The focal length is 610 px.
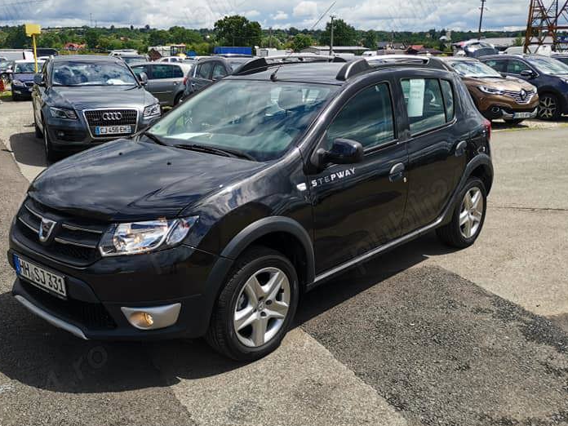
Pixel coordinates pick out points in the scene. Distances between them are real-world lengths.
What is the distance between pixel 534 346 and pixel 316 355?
138cm

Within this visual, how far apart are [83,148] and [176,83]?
8.76 m

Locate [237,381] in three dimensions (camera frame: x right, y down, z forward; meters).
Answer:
(-0.26, 0.94, 3.39)

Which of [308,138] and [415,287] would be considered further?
[415,287]

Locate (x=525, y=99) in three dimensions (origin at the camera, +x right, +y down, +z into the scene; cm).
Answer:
(583, -272, 1464)

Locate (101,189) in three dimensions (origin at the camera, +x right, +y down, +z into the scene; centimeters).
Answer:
(-104, -13, 343)

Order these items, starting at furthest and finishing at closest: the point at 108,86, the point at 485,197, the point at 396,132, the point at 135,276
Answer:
1. the point at 108,86
2. the point at 485,197
3. the point at 396,132
4. the point at 135,276

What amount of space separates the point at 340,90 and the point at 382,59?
31.0 inches

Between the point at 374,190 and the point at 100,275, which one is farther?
the point at 374,190

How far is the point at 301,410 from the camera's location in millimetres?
3119

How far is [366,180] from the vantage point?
4.12 m

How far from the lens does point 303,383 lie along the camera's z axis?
337cm

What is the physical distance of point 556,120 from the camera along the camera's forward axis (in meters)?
16.7

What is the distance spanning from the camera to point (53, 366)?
3474 mm

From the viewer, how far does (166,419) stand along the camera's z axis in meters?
3.02

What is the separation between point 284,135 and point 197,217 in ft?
3.26

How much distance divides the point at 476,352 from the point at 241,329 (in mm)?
1434

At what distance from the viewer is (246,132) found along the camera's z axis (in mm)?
4091

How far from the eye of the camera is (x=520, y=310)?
14.2 ft

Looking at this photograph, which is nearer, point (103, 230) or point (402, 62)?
point (103, 230)

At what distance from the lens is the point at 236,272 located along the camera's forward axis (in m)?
3.36

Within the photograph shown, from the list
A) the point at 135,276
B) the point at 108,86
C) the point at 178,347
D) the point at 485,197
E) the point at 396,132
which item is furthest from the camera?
the point at 108,86

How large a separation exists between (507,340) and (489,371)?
46 centimetres
